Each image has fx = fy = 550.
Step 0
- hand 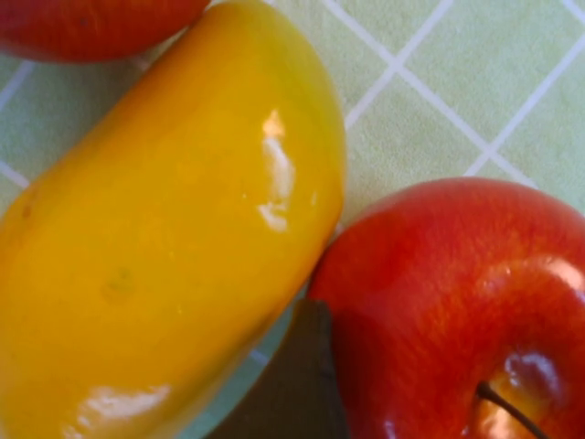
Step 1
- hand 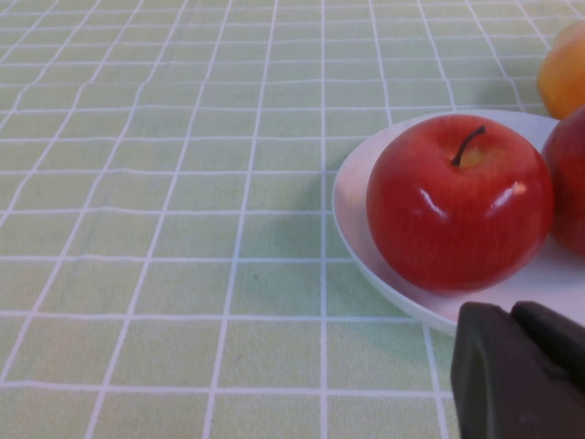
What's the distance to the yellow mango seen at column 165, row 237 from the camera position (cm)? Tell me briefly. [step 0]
I'd say 10.8 cm.

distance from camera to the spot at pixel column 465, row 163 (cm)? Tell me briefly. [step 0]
Maybe 16.4 cm.

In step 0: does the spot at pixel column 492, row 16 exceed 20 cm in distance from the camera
no

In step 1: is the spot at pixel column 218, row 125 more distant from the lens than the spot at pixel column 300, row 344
yes

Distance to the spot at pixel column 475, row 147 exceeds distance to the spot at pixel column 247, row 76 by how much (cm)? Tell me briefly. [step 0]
By about 5.1 cm.

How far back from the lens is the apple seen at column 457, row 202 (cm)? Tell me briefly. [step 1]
Estimated at 22.5 cm.

